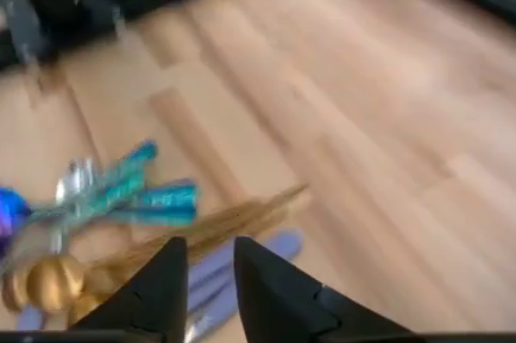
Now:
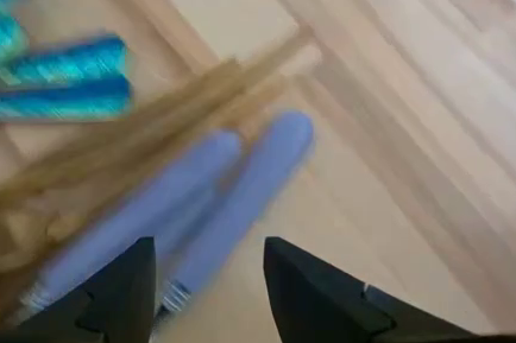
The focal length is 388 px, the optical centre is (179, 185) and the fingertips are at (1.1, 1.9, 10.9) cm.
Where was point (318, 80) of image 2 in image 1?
[309, 212]
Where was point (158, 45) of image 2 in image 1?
[217, 189]
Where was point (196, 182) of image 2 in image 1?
[224, 264]
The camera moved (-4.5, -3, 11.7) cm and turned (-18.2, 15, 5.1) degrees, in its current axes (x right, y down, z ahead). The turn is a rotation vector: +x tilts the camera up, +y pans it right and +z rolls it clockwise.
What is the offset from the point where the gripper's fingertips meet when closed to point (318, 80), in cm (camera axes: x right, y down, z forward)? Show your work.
In image 1: (309, 212)
Lens distortion: small
With the camera's turn undone = (309, 212) rotated by (18.2, -15, -5.1) degrees = (201, 81)
Shift in x = 201 - 318 = -117 px
Pixels from centre = 201 - 179 = 22 px
Depth = (focal length · move right - pixels from centre · move ahead) / shift = (388 · (-4.5) - 22 · 11.7) / (-117) = (-1746 - 257.4) / (-117) = -2003.4 / (-117) = 17.1 cm
Right of the camera = (x - centre x) · depth / focal length = (318 - 179) · 17.1 / 388 = 6.1 cm
Down from the camera = (y - centre y) · depth / focal length = (80 - 185) · 17.1 / 388 = -4.6 cm
Offset = (right, down, depth) - fingertips = (6.1, -4.6, 17.1) - (1.1, 1.9, 10.9) = (5.0, -6.5, 6.2) cm
Is that point where the fingertips would close? no
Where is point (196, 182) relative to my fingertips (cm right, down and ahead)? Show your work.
In image 1: (224, 264)
Lens distortion: small
With the camera's turn undone = (224, 264) rotated by (18.2, -15, -5.1) degrees = (122, 139)
Shift in x = 122 - 196 = -74 px
Pixels from centre = 122 - 179 = -57 px
Depth = (focal length · move right - pixels from centre · move ahead) / shift = (388 · (-4.5) - (-57) · 11.7) / (-74) = (-1746 - (-666.9)) / (-74) = -1079.1 / (-74) = 14.6 cm
Right of the camera = (x - centre x) · depth / focal length = (196 - 179) · 14.6 / 388 = 0.6 cm
Down from the camera = (y - centre y) · depth / focal length = (182 - 185) · 14.6 / 388 = -0.1 cm
Offset = (right, down, depth) - fingertips = (0.6, -0.1, 14.6) - (1.1, 1.9, 10.9) = (-0.5, -2.0, 3.7) cm
Is that point where the fingertips would close? no
